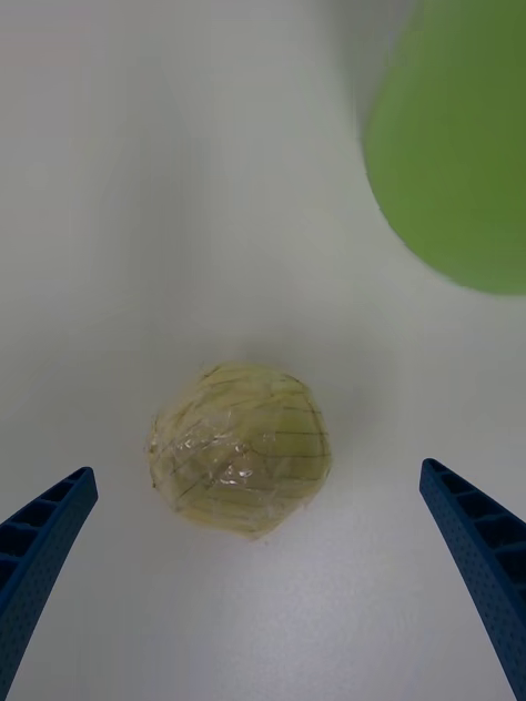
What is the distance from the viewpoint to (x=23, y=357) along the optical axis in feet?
0.67

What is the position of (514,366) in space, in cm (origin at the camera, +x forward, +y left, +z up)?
(22.1, -12.8, -0.8)

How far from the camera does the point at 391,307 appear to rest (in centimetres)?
22.2

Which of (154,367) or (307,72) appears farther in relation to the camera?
(307,72)

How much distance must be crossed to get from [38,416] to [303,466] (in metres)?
0.13

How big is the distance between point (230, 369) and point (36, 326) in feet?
0.36

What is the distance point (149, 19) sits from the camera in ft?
0.80

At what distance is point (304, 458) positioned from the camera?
5.91 inches

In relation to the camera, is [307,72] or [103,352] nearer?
[103,352]

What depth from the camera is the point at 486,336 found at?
8.78 inches

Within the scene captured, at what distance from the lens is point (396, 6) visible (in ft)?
0.82

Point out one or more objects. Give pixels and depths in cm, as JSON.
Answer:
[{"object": "trash", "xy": [240, 447], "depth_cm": 13.9}]

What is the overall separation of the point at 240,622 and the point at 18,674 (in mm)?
92

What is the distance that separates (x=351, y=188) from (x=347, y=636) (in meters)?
0.22

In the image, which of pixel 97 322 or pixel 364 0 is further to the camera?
pixel 364 0

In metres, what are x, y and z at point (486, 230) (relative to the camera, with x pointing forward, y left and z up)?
(0.174, -0.090, 0.048)

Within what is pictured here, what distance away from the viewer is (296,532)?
7.77 inches

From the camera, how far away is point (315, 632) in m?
0.19
